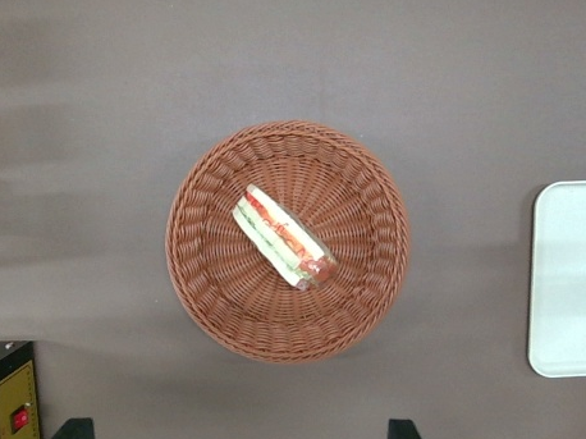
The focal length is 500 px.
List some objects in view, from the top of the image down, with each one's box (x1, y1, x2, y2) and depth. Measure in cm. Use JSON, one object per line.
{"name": "brown wicker basket", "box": [166, 122, 409, 363], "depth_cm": 59.9}
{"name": "packaged bread", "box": [232, 184, 337, 291], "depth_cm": 54.7}

